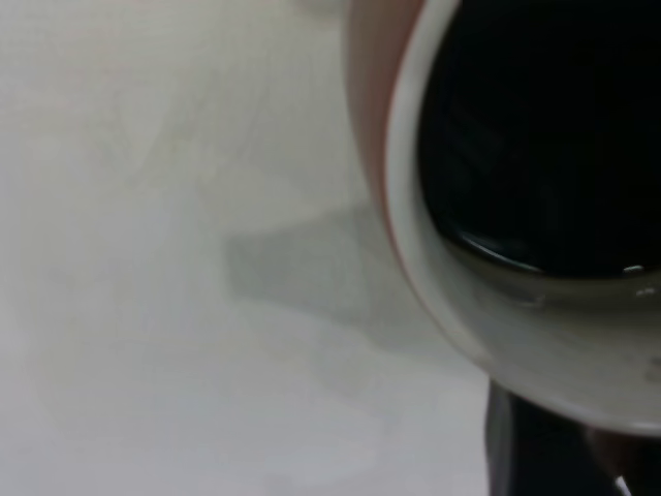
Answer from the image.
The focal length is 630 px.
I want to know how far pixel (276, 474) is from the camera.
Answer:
It's 230 millimeters away.
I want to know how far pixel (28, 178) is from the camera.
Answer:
It's 187 millimeters away.
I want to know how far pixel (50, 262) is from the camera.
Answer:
It's 199 millimeters away.
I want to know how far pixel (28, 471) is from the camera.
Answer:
It's 239 millimeters away.
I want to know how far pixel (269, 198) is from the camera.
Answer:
It's 184 millimeters away.
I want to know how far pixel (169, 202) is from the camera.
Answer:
It's 186 millimeters away.
